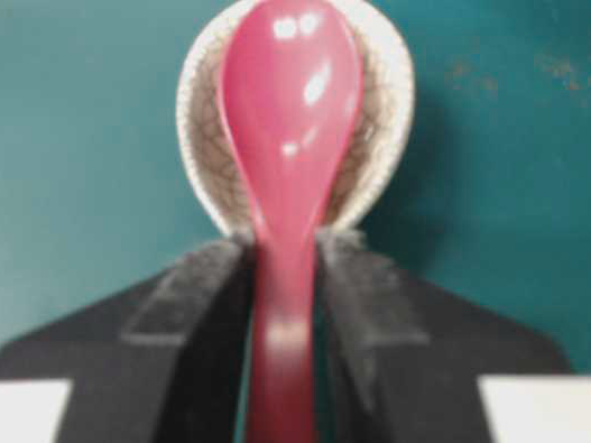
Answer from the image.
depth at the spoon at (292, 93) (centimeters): 19.6
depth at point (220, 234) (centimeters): 20.6
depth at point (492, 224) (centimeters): 20.2
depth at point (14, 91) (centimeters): 23.8
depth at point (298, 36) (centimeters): 19.9
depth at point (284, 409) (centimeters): 15.6
